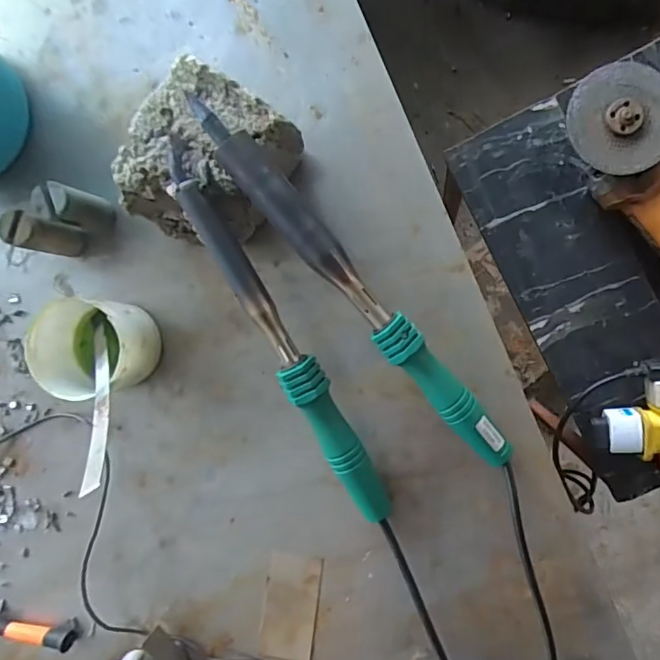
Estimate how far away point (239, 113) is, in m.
0.308
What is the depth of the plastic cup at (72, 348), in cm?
35.7
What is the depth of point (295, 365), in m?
0.322
